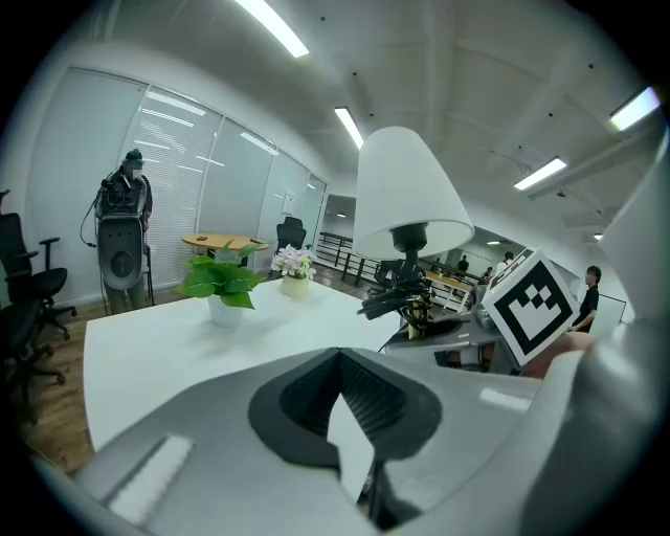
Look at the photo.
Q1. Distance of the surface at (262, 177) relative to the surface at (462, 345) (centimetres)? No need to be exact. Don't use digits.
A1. two hundred ninety-eight centimetres

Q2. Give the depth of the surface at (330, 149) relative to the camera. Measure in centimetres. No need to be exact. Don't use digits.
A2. three hundred forty-four centimetres

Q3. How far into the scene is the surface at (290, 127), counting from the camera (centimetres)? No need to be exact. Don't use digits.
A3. two hundred twenty-five centimetres

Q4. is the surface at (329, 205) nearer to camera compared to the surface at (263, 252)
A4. no

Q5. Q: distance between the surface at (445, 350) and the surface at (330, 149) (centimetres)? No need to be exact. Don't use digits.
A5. four hundred fifty-nine centimetres

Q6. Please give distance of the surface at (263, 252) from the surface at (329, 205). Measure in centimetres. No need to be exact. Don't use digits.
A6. two hundred sixty-two centimetres

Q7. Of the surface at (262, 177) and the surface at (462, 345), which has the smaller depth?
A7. the surface at (462, 345)

